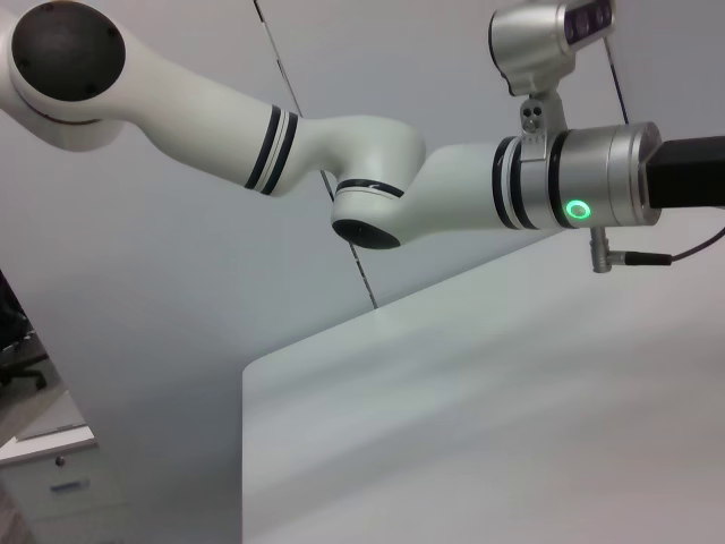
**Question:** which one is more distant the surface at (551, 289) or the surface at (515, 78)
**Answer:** the surface at (551, 289)

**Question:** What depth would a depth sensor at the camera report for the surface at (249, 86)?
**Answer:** approximately 33 inches

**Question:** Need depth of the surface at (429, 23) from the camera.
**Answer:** approximately 33 inches

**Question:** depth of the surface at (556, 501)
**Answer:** approximately 17 inches

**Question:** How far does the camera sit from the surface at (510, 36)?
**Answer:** approximately 16 inches

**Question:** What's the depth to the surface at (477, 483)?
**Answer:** approximately 19 inches

